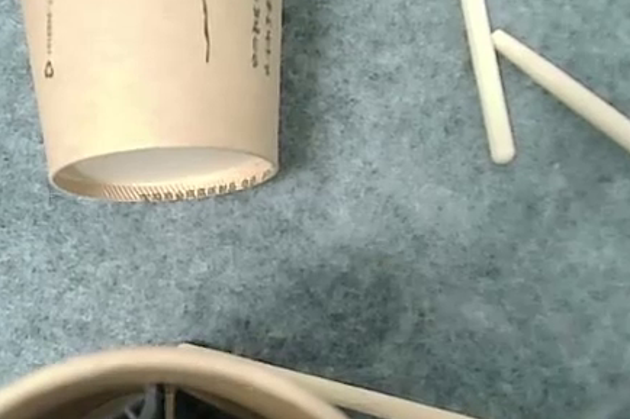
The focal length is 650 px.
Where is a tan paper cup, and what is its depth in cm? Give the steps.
Position in the image: (153, 39)
Edges: (34, 73), (279, 73)
Span in pixels = 279 - 34 = 245 px
Real span ≈ 5.2 cm
Distance from the camera = focal length * real span / span in pixels = 650 * 5.2 / 245 = 13.8 cm
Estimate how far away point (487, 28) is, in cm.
16.9
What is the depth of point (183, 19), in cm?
12.6
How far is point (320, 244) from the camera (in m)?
0.170
